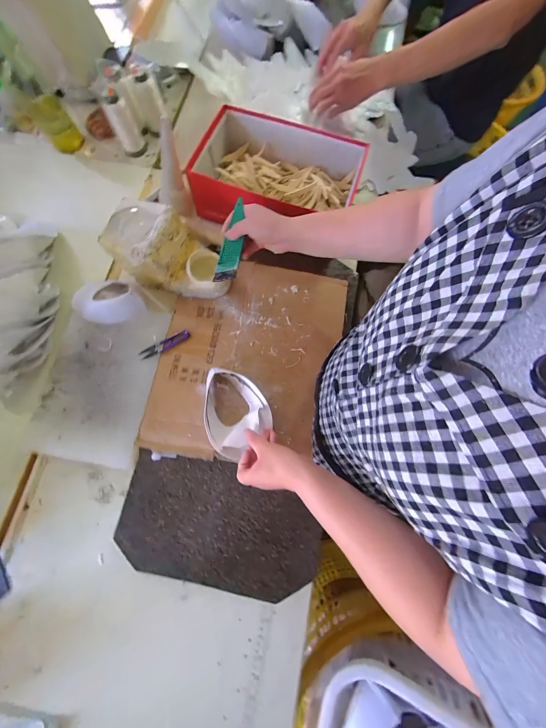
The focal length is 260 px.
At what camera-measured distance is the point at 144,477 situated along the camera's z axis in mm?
456

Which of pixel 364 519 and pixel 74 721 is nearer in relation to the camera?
pixel 364 519

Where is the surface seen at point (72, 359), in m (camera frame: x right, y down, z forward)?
(-0.382, -0.008, 0.493)

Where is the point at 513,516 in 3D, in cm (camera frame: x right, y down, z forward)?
(13.2, 8.4, 14.2)

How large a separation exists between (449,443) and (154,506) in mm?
462

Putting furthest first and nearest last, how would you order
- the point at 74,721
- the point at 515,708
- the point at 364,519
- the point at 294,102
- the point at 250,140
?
the point at 294,102, the point at 250,140, the point at 74,721, the point at 364,519, the point at 515,708

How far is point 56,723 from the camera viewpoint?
0.393 m

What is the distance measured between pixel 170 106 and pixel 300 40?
0.384m

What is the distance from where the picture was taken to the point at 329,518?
30.9 centimetres

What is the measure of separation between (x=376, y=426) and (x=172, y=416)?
1.203 ft

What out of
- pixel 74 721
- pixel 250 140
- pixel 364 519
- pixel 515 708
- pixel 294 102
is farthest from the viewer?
pixel 294 102

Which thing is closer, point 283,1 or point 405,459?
point 405,459

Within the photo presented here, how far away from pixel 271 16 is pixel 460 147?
752 millimetres

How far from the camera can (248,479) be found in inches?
15.41

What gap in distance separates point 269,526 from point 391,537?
214mm

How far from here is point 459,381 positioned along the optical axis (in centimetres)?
17.7

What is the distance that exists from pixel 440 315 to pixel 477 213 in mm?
82

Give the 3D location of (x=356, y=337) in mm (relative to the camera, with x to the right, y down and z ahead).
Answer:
(105, -33, 326)

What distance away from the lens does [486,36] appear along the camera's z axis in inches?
21.35

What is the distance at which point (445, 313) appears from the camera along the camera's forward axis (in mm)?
210

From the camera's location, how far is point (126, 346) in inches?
19.54

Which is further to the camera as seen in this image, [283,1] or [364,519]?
[283,1]

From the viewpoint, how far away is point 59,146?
2.247 feet
